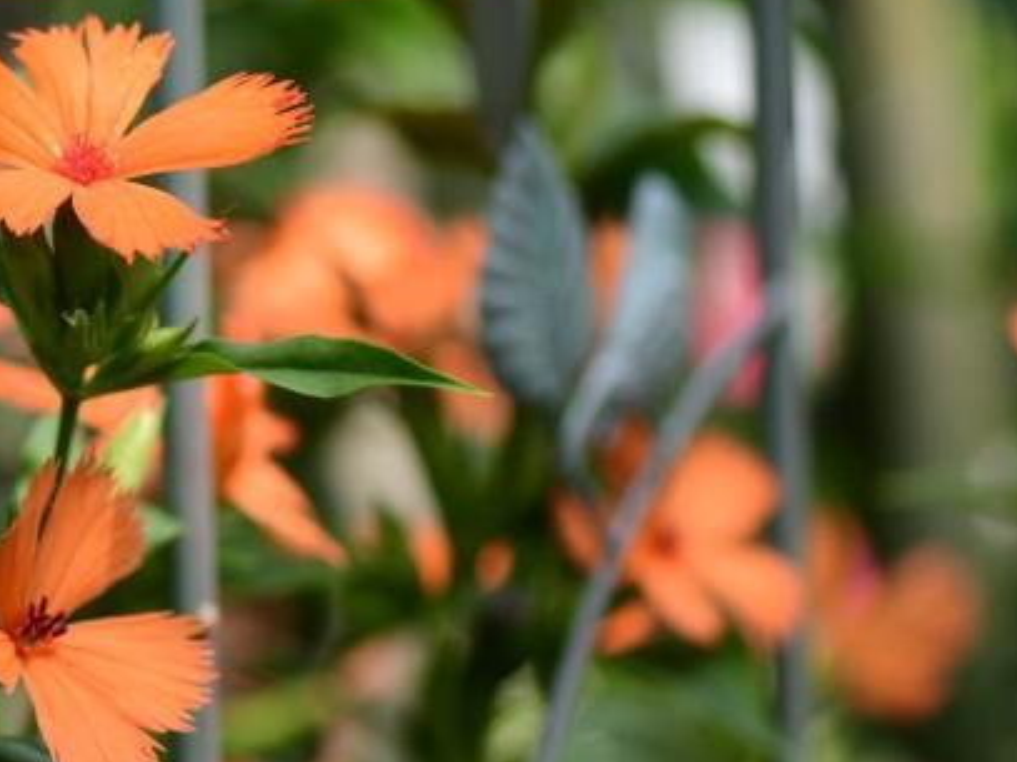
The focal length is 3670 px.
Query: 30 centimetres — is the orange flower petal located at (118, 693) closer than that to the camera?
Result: No.
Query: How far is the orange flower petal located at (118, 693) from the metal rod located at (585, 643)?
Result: 127 millimetres.
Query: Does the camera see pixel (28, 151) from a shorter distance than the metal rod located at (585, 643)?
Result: Yes.
